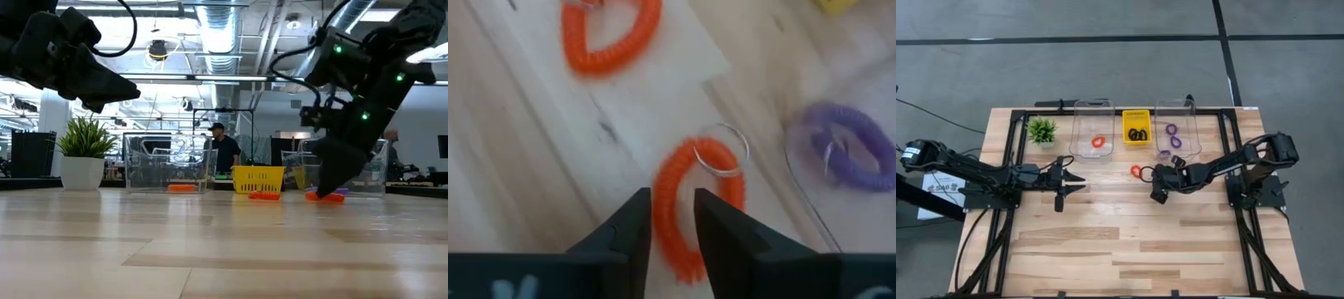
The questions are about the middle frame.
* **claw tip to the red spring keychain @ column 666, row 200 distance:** 0.3 cm
